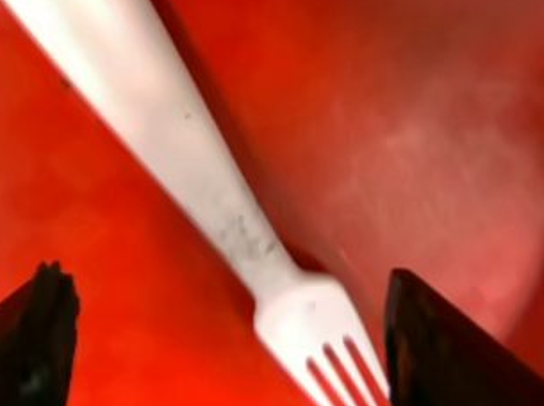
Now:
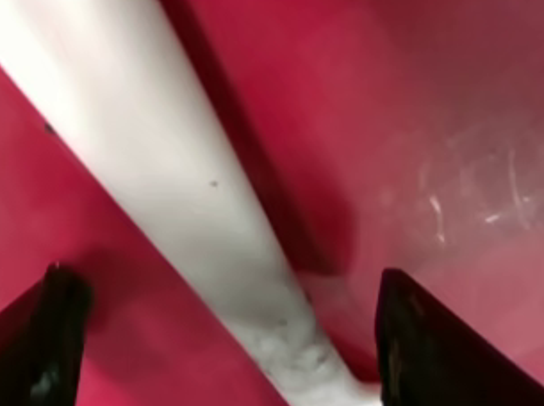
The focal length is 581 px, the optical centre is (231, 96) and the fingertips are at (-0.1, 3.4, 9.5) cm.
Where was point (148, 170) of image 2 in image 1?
[142, 108]
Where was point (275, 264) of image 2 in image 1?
[232, 174]
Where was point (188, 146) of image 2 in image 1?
[170, 91]
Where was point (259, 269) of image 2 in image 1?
[220, 177]
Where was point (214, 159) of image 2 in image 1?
[188, 100]
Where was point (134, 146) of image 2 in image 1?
[130, 93]
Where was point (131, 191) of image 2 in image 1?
[128, 122]
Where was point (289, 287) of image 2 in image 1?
[245, 195]
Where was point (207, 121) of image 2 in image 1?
[183, 74]
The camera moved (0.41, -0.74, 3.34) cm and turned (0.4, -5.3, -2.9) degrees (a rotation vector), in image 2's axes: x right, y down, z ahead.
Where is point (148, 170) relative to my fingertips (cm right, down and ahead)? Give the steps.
Match in image 1: (142, 108)
Lens distortion: small
Corrected for the turn = (142, 108) rotated by (-0.4, 5.3, 2.9) degrees = (196, 109)
Disparity in y = 109 − 170 = -61 px
Pixels from centre = 109 − 96 = 13 px
Depth = (focal length × move down − pixels from centre × move ahead) ÷ disparity = (581 × (-0.74) − 13 × 3.34) ÷ (-61) = (-429.94 − 43.42) ÷ (-61) = -473.36 ÷ (-61) = 7.8 cm
Right of the camera = (x − centre x) × depth ÷ focal length = (148 − 231) × 7.8 ÷ 581 = -1.1 cm
Down from the camera = (y − centre y) × depth ÷ focal length = (170 − 96) × 7.8 ÷ 581 = 1.0 cm
From the fingertips = (right, down, depth) − fingertips = (-1.1, 1.0, 7.8) − (-0.1, 3.4, 9.5) = (-1.0, -2.4, -1.7) cm
Between the fingers? no
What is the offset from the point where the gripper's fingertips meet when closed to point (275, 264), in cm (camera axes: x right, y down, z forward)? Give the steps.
Match in image 1: (232, 174)
Lens distortion: small
Corrected for the turn = (232, 174) rotated by (-0.4, 5.3, 2.9) degrees = (282, 180)
Disparity in y = 180 − 264 = -84 px
Pixels from centre = 180 − 96 = 84 px
Depth = (focal length × move down − pixels from centre × move ahead) ÷ disparity = (581 × (-0.74) − 84 × 3.34) ÷ (-84) = (-429.94 − 280.56) ÷ (-84) = -710.5 ÷ (-84) = 8.5 cm
Right of the camera = (x − centre x) × depth ÷ focal length = (275 − 231) × 8.5 ÷ 581 = 0.6 cm
Down from the camera = (y − centre y) × depth ÷ focal length = (264 − 96) × 8.5 ÷ 581 = 2.5 cm
From the fingertips = (right, down, depth) − fingertips = (0.6, 2.5, 8.5) − (-0.1, 3.4, 9.5) = (0.7, -0.9, -1.0) cm
Between the fingers? maybe
